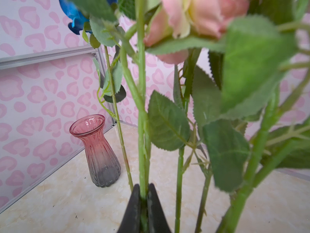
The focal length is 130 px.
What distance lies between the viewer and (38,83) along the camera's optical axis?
46.9 centimetres

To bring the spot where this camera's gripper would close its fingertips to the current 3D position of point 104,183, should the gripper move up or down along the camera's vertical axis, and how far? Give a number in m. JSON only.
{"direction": "down", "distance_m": 0.156}

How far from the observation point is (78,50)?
54.9 cm

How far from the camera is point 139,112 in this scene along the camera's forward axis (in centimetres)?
7.8

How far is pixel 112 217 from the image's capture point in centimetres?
35.0

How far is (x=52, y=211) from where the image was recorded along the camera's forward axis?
367mm

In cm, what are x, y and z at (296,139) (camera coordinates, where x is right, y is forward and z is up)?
(7.8, 8.0, -1.2)

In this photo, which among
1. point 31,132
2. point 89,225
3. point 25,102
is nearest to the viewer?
point 89,225

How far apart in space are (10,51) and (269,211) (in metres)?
0.879

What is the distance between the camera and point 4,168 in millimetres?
422

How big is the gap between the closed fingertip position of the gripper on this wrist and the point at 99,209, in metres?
0.378

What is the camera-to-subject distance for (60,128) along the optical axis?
0.567 metres

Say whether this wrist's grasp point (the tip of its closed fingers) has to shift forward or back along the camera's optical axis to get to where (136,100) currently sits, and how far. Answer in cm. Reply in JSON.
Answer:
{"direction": "back", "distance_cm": 1.7}

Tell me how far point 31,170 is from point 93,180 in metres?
0.319

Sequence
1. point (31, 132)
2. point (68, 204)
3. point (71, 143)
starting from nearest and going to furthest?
point (68, 204)
point (31, 132)
point (71, 143)

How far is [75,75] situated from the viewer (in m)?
0.584

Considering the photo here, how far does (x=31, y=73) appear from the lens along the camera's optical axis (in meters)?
0.445

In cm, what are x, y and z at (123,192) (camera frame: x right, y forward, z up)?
(-10.3, 41.1, -22.8)

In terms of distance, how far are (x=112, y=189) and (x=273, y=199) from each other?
18.02 inches

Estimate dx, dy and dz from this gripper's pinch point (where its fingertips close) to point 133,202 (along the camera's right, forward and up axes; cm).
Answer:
(-0.3, -2.0, 0.5)

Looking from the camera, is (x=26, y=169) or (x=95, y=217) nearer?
(x=95, y=217)

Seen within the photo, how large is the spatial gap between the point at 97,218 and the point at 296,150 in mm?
440

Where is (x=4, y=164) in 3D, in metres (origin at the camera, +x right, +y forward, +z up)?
(-0.549, 0.422, -0.164)

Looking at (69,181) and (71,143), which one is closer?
(69,181)

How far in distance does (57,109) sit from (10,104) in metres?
0.152

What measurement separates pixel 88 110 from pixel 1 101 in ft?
1.074

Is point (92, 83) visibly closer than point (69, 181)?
No
